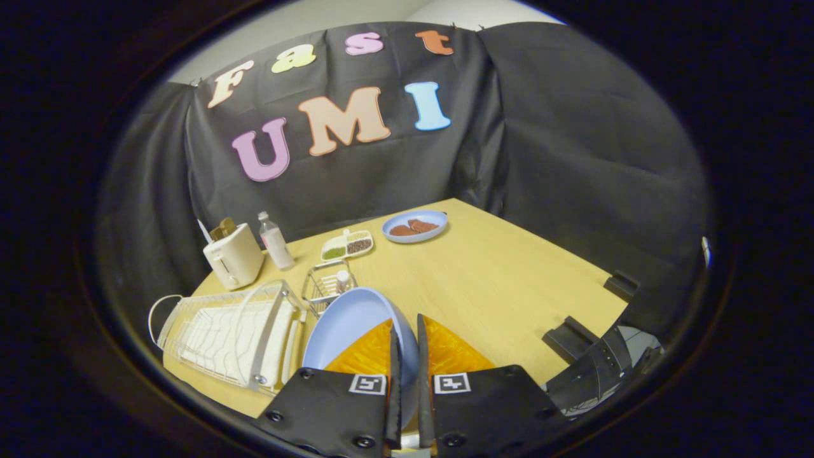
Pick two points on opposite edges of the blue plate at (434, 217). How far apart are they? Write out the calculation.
True span ≈ 19.8 cm
Edge pixels: (383, 233), (447, 220)
Apparent span = √((447 − 383)² + (233 − 220)²) = 65 px
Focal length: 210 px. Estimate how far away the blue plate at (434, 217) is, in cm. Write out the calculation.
Depth = focal length × true span / apparent span = 210 × 19.8 / 65 = 64.0 cm
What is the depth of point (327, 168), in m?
0.789
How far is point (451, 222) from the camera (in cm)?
64.3
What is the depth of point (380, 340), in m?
0.107
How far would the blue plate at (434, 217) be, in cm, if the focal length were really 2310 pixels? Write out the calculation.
Depth = focal length × true span / apparent span = 2310 × 19.8 / 65 = 703.7 cm
